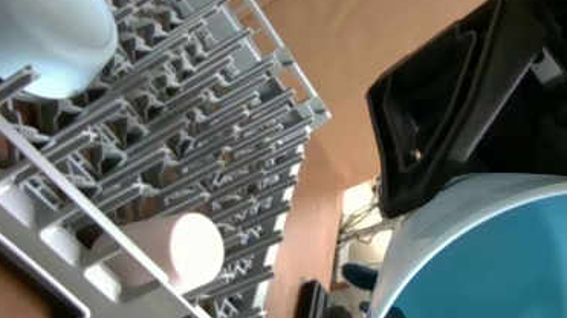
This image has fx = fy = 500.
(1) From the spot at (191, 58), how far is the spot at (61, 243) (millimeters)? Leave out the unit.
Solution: 379
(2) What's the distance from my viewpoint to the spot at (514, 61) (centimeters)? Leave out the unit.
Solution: 14
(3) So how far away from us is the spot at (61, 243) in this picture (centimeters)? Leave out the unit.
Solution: 36
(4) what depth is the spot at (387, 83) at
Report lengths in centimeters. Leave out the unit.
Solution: 18
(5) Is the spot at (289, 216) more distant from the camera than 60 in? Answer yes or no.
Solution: no
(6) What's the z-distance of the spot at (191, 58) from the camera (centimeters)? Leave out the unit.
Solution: 69
